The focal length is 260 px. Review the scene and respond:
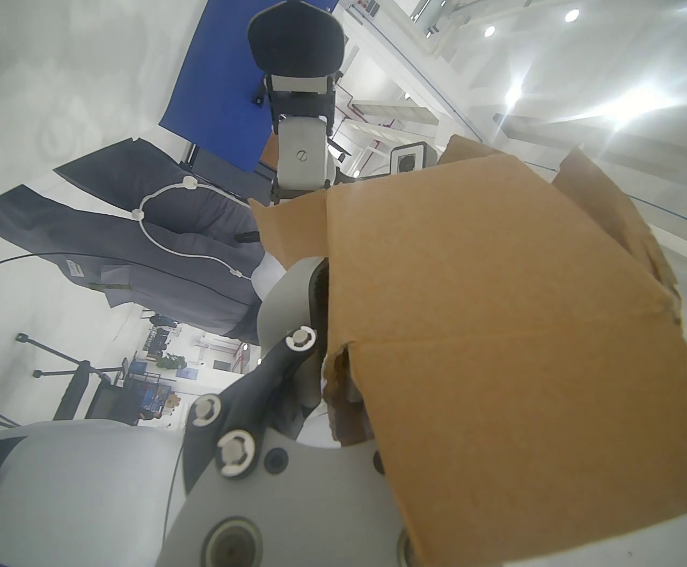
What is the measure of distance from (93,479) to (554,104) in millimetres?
6858

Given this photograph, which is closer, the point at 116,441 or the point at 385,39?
the point at 116,441

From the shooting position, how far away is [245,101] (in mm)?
505

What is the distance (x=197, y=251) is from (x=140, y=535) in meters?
0.613

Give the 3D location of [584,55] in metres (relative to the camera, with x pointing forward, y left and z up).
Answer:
(3.558, -4.028, 3.670)

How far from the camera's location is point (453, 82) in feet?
18.949

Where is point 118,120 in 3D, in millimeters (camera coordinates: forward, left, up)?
(289, 259, 196)

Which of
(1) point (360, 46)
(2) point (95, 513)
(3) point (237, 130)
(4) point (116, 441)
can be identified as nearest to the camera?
(2) point (95, 513)

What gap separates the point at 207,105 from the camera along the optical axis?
486 mm

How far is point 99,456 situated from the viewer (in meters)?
0.288

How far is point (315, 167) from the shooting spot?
0.689 feet

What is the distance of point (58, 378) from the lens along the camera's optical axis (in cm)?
186.7

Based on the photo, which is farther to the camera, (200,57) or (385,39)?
(385,39)

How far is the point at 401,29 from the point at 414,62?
68.9 centimetres

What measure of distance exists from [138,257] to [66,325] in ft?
7.145

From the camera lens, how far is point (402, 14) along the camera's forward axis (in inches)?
194.58

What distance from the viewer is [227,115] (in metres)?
0.510

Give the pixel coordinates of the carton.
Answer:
(483, 322)
